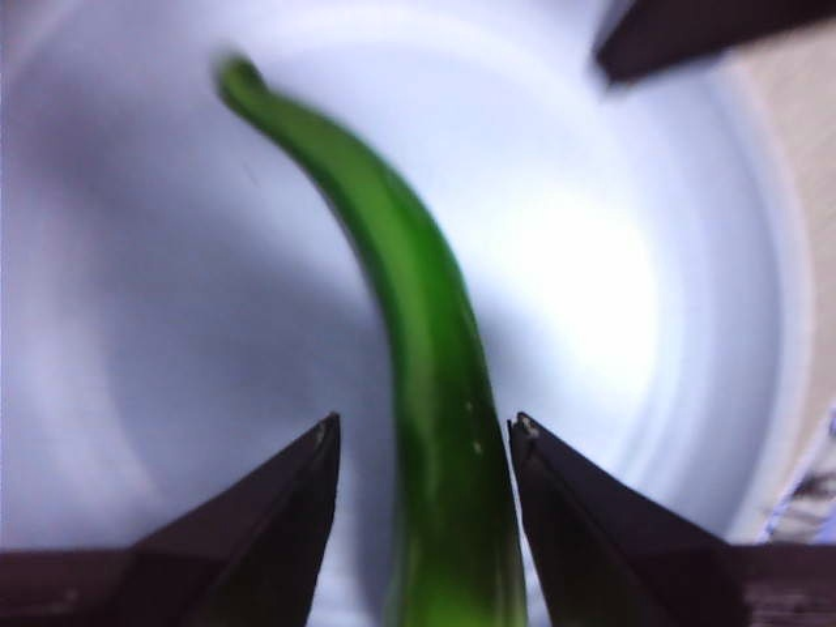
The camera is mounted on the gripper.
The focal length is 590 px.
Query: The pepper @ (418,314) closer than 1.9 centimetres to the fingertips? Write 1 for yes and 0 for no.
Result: 0
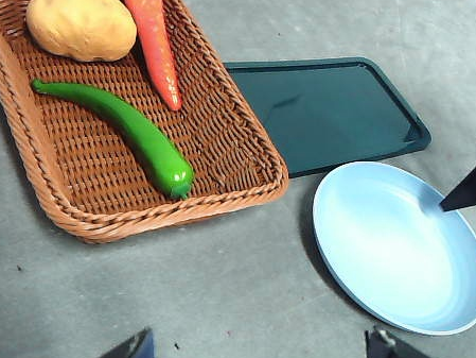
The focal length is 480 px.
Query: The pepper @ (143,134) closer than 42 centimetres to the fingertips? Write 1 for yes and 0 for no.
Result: 1
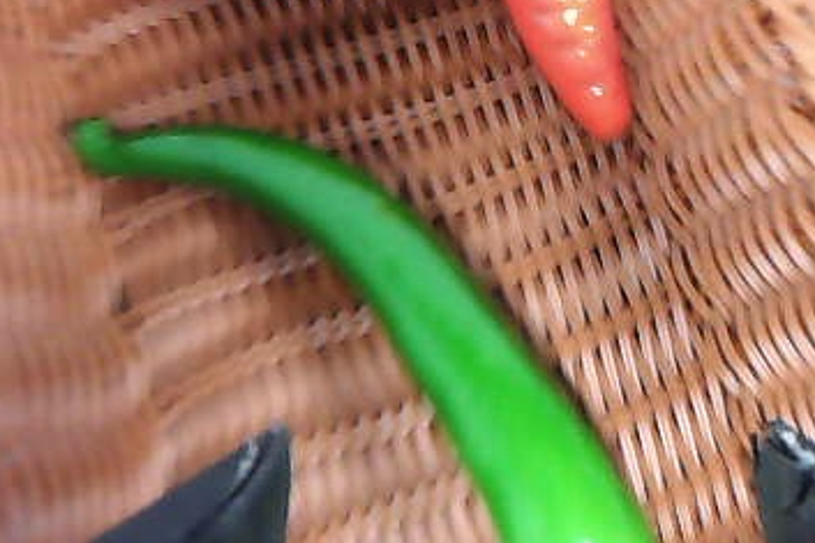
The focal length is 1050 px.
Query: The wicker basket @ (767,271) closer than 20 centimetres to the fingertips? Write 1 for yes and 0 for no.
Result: 1
